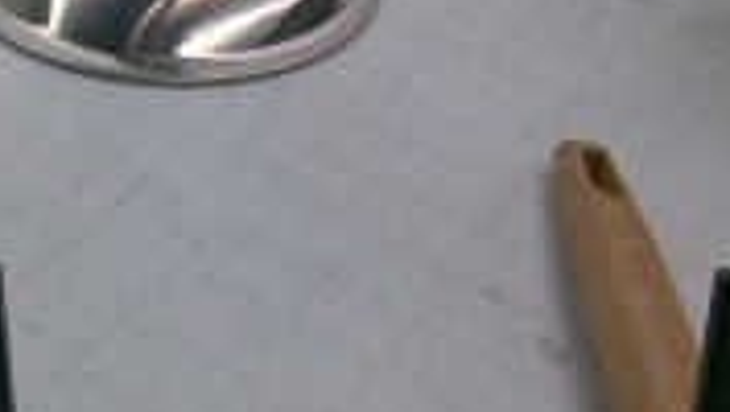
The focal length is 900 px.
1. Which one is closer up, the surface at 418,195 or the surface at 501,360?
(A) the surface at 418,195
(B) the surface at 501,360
B
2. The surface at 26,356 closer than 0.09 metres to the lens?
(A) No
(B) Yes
A
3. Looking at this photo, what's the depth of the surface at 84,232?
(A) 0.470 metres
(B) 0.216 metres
B
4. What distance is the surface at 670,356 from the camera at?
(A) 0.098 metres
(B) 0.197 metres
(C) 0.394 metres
B
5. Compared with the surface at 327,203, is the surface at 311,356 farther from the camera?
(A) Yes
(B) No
B
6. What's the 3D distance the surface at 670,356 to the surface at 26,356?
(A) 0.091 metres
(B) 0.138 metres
B
